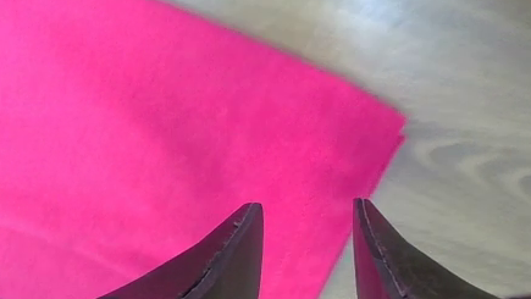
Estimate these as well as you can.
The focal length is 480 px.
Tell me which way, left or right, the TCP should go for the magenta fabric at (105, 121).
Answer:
left
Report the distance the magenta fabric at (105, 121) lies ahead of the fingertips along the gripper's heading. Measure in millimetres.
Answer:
~54 millimetres
